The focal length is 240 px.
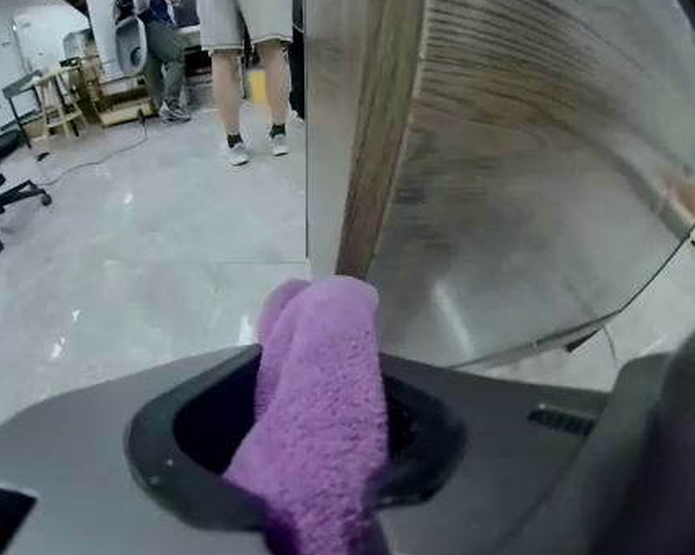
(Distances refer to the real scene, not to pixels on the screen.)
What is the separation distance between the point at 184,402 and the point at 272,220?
83.8 centimetres

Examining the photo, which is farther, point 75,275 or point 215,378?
point 75,275

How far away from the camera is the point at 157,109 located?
5.047ft

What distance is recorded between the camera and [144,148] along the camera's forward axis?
3.678ft

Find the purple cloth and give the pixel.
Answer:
(324, 363)

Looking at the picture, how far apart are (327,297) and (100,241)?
1076 millimetres

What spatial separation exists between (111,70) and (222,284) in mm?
3041

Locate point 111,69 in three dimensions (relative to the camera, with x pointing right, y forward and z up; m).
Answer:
(-2.404, 1.209, 2.159)

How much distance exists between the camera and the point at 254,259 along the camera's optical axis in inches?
28.28

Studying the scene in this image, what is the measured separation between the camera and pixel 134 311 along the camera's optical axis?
21.25 inches

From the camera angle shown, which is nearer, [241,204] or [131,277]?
[131,277]

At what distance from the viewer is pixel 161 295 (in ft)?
1.931

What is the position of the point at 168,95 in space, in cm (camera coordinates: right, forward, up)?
(-152.9, 140.3, 160.0)

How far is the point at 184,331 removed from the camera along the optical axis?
0.549 meters

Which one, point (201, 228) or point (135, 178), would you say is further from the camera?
point (135, 178)

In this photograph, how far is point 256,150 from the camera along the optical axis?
1.165m

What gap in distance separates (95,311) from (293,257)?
2.130 feet

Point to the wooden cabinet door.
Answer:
(523, 135)

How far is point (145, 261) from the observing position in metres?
0.639
